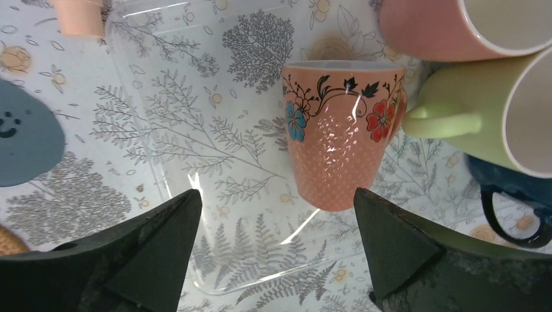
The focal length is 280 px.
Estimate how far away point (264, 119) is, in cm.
24.2
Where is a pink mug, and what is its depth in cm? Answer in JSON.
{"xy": [344, 94], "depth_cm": 16.1}
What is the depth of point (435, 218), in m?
0.294
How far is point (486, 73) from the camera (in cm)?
17.5
